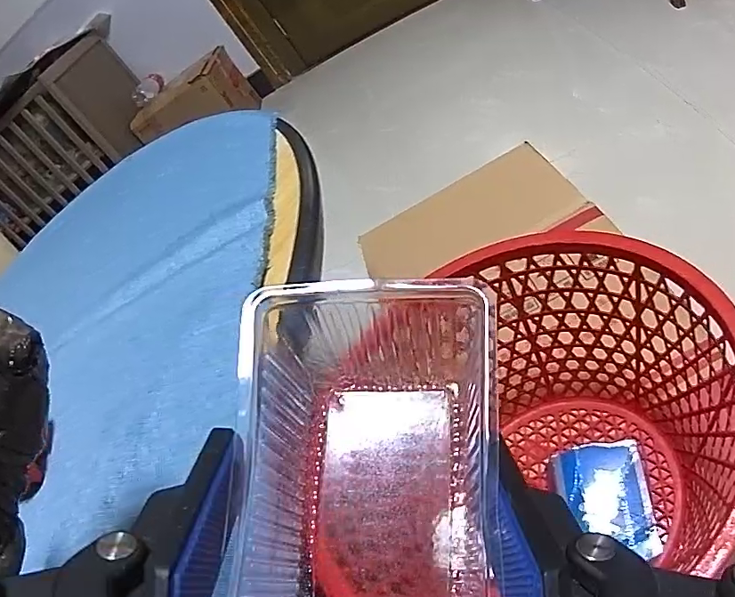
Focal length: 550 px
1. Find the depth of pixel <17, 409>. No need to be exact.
19 cm.
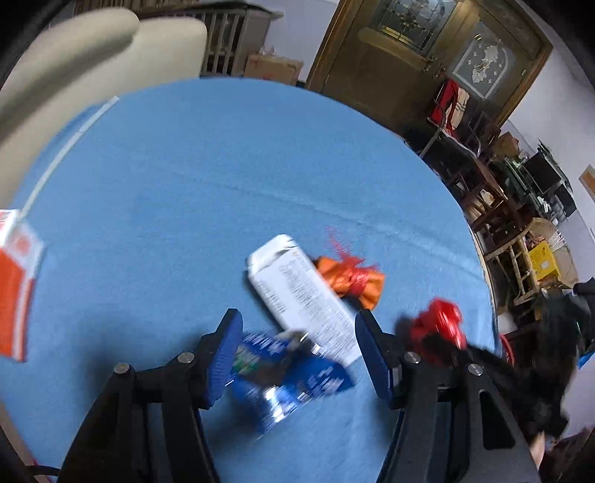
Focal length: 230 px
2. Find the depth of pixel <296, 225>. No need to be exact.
24 cm.
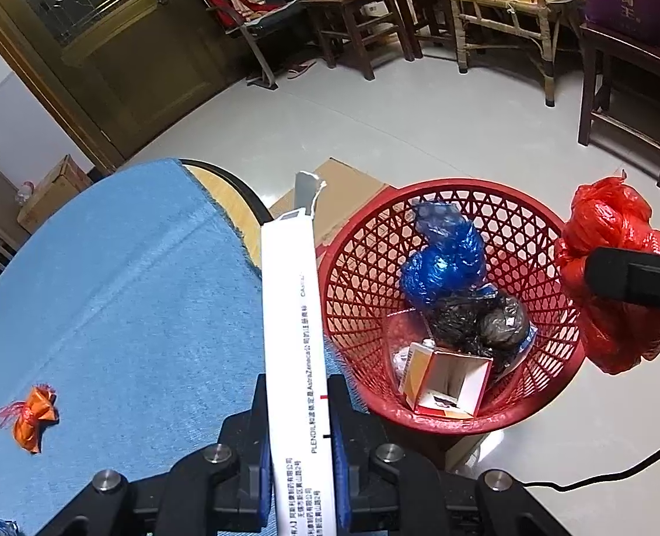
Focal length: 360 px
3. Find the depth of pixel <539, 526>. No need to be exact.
5 cm.
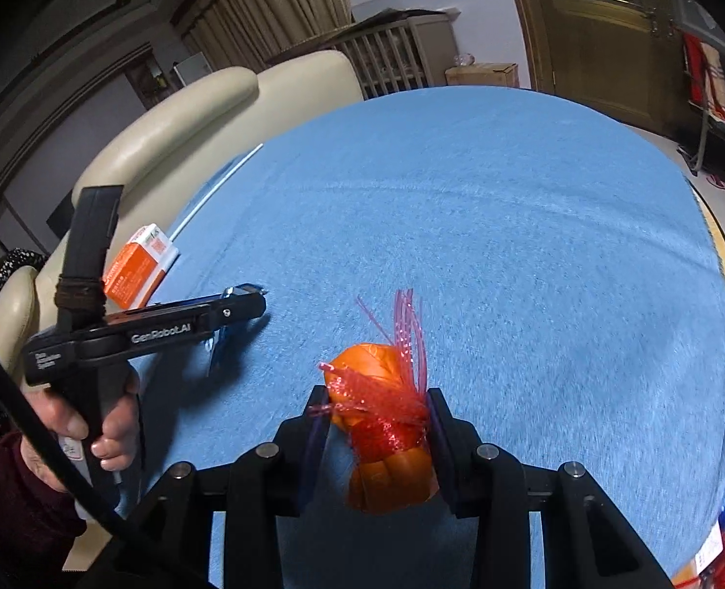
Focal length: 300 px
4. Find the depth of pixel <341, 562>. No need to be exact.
10 cm.
